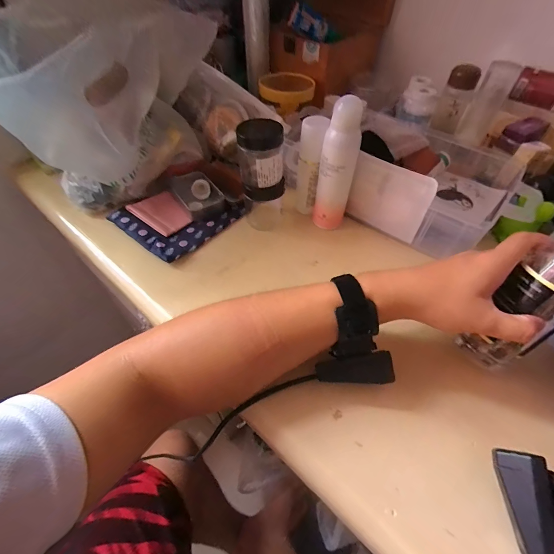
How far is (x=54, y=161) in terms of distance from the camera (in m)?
0.370

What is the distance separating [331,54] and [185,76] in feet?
0.873

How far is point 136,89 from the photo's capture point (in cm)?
38.2

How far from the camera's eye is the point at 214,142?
517mm

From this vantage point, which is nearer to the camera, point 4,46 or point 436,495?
point 436,495

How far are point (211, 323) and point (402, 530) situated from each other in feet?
0.729

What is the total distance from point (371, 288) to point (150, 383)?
19.8cm

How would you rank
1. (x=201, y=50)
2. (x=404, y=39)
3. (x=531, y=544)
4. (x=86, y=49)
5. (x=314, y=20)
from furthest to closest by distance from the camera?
(x=404, y=39) > (x=314, y=20) > (x=201, y=50) > (x=86, y=49) > (x=531, y=544)

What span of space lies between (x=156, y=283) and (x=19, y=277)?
0.277 meters

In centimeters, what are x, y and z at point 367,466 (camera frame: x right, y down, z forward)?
(7.8, 16.4, 26.1)

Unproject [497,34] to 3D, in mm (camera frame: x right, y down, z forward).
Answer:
(393, -431, 537)

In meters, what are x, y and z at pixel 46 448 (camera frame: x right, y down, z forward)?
(-0.143, 0.106, 0.187)

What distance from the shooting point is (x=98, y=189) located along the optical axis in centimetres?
43.0

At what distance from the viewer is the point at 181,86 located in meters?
0.478

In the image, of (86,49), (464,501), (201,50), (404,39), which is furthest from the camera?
(404,39)

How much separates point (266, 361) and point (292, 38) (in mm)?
592

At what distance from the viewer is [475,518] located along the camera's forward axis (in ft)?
0.782

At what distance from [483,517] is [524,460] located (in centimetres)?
5.8

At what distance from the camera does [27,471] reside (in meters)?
0.175

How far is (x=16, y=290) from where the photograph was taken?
509mm

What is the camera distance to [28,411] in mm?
199

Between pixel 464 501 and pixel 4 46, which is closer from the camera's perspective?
pixel 464 501

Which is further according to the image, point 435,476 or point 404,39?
point 404,39
